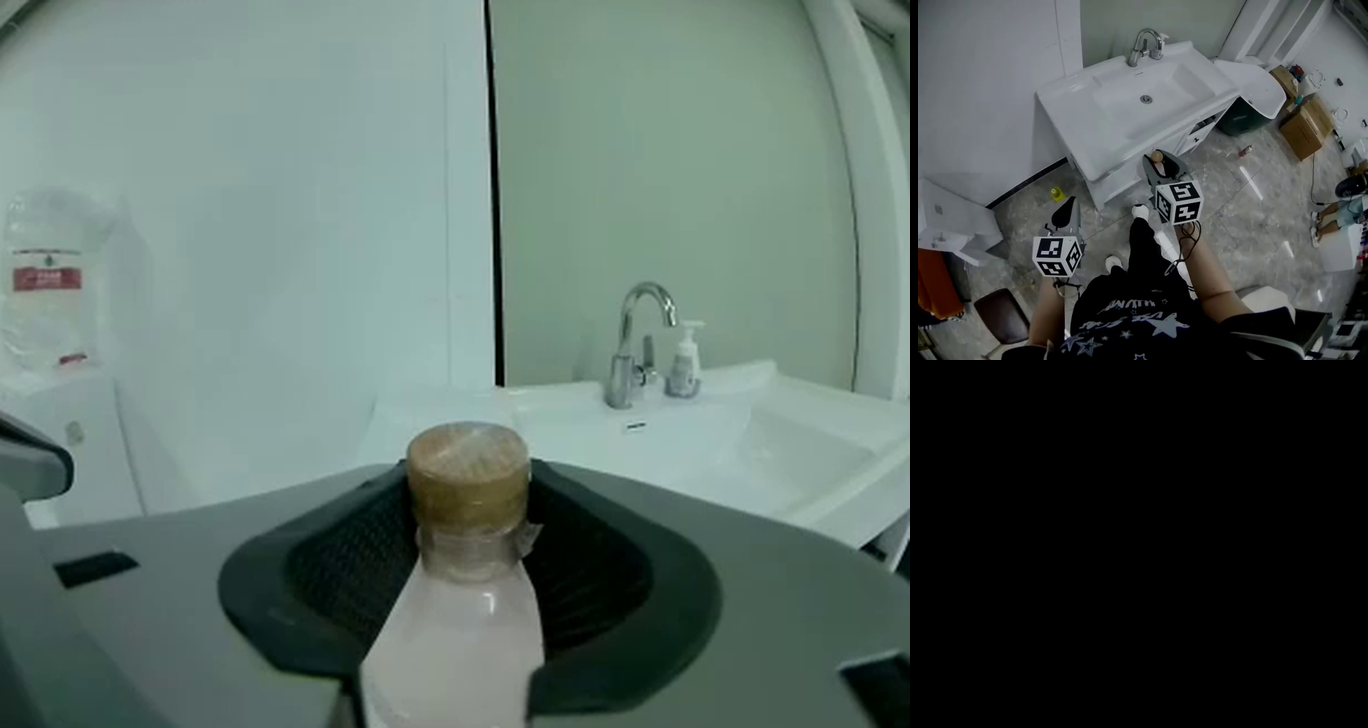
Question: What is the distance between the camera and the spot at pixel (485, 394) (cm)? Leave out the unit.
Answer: 71.9

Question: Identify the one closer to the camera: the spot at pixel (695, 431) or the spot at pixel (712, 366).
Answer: spot at pixel (695, 431)

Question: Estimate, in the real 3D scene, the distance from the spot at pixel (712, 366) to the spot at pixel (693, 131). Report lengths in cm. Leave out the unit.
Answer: 72.0

